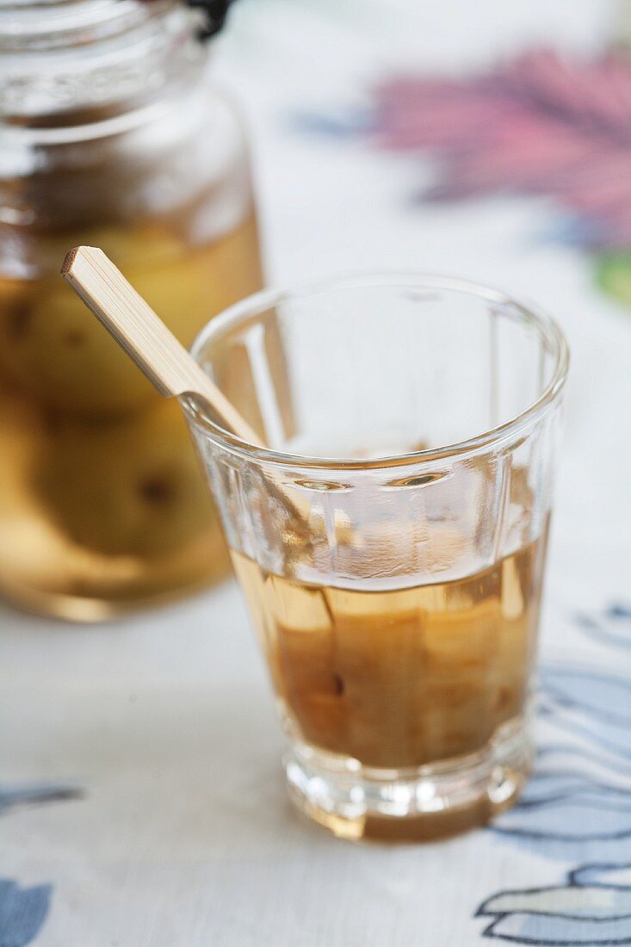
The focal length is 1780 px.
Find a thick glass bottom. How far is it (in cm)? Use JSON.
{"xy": [411, 789], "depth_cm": 34.9}
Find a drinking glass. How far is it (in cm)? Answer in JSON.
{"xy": [393, 536], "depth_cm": 31.9}
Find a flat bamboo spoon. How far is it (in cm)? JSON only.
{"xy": [161, 351], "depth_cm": 32.2}
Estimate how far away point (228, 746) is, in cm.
37.4
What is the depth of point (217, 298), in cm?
40.0
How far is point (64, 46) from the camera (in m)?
0.38
